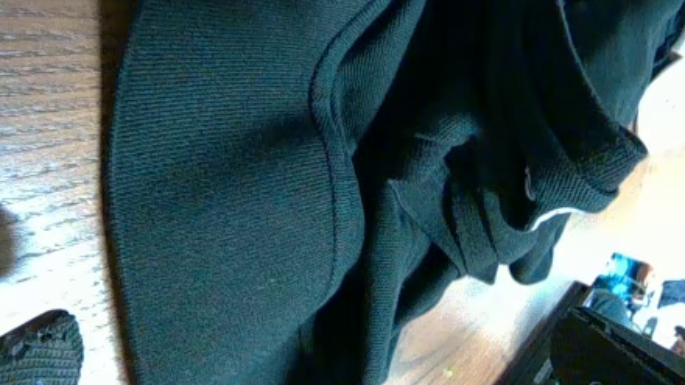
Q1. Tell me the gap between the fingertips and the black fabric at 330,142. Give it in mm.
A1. 64

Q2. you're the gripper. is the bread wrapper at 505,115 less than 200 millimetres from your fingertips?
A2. can't see any bread wrapper

